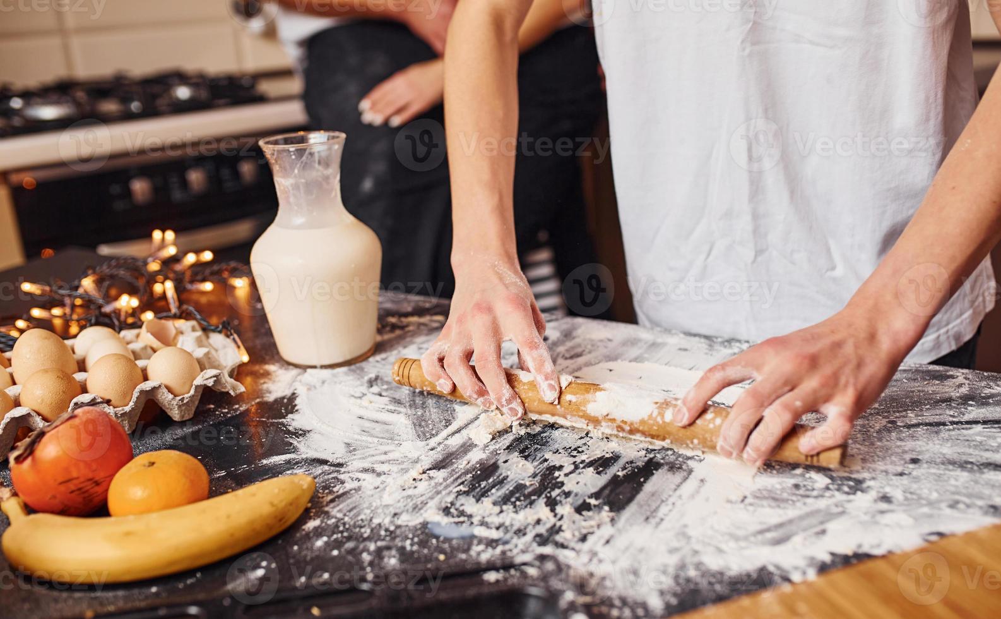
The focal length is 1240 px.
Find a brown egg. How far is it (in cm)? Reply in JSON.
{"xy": [40, 355], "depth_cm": 102.8}
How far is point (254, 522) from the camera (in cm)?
83.9
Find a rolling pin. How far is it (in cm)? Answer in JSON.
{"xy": [637, 430], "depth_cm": 93.2}
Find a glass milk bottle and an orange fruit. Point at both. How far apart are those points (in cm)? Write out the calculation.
Glass milk bottle: pixel (316, 258), depth ≈ 108.3 cm
Orange fruit: pixel (157, 483), depth ≈ 86.2 cm
Difference across the image ≈ 18.3 cm
Depth difference = 108.3 − 86.2 = 22.1 cm
Total distance = √(difference across the image² + depth difference²) = √(18.3² + 22.1²) = 28.7 cm
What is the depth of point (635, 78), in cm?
117.2
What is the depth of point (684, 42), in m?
1.133
